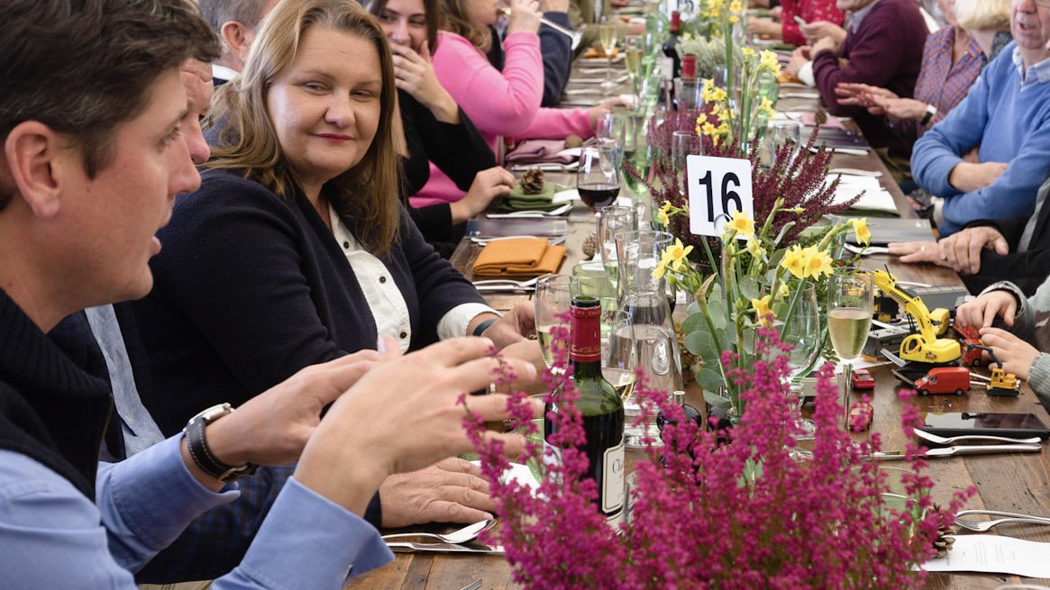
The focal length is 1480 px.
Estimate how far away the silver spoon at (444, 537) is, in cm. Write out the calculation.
Edge pixels: (386, 541), (494, 524)
True span across the line of sight ≈ 13.8 cm
Span in pixels = √((494 − 386)² + (541 − 524)²) = 109 px
Depth = focal length × true span / span in pixels = 1480 × 13.8 / 109 = 187.4 cm
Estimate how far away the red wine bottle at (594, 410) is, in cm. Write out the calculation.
Edge pixels: (579, 296), (620, 518)
True span across the line of sight ≈ 24.8 cm
Span in pixels = √((620 − 579)² + (518 − 296)²) = 226 px
Depth = focal length × true span / span in pixels = 1480 × 24.8 / 226 = 162.4 cm
